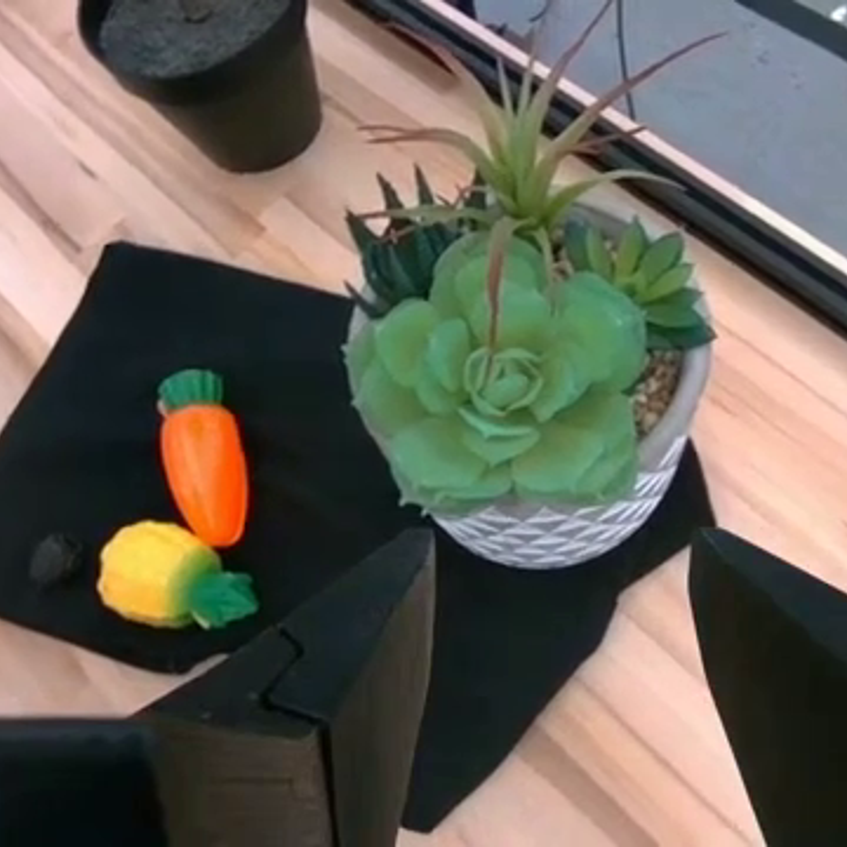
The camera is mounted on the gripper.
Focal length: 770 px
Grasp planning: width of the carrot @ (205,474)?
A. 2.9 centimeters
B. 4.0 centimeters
B.
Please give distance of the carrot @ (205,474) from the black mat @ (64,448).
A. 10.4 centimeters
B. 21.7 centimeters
A.
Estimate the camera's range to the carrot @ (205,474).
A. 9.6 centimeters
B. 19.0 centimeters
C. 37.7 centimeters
C.
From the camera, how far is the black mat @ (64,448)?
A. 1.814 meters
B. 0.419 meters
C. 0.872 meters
B.
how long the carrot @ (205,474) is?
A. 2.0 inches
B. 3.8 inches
B.
